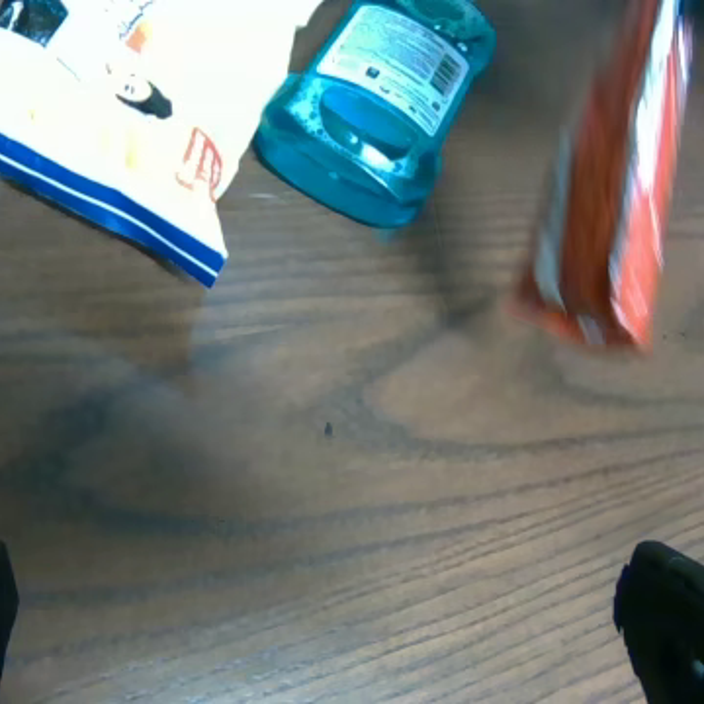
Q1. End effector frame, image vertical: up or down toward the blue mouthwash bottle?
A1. up

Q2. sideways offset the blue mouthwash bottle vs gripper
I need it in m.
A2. 0.018 m to the right

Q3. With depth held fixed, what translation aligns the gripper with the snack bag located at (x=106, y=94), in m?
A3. 0.067 m to the left; 0.057 m up

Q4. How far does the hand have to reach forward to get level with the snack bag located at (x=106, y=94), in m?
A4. ~0.149 m

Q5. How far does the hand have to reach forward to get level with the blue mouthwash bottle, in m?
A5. ~0.205 m

